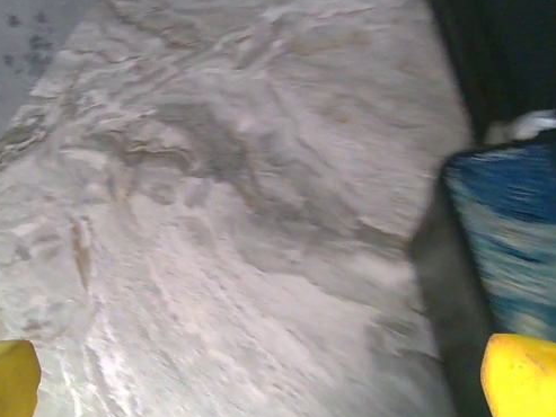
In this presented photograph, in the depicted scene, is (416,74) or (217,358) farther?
(416,74)

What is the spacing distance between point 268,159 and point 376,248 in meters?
0.091

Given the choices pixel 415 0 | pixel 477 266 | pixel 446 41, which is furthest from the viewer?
pixel 415 0

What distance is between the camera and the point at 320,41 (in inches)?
13.23

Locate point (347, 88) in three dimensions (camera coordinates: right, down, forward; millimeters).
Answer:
(49, -85, 315)

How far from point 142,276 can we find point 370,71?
0.211 metres

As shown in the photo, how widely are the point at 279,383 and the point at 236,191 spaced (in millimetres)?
120

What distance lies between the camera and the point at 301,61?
32.9 cm

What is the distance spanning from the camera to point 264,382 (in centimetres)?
23.9

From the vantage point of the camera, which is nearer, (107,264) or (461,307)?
(461,307)

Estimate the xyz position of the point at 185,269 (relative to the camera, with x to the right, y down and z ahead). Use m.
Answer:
(-0.057, 0.037, 0.268)

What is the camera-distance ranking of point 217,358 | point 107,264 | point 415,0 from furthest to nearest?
point 415,0, point 107,264, point 217,358

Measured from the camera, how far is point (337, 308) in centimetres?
25.2

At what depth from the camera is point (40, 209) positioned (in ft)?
0.968

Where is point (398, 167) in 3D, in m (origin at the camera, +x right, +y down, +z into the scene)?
(0.076, -0.026, 0.286)

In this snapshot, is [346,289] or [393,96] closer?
[346,289]

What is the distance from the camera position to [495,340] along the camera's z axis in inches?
3.66

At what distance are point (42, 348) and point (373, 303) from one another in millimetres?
196

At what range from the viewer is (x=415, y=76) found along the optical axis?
0.314 m

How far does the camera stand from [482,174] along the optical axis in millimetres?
186

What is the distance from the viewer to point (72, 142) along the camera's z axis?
31.7cm

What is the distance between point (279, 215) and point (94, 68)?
0.661 ft

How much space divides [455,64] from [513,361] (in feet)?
0.829
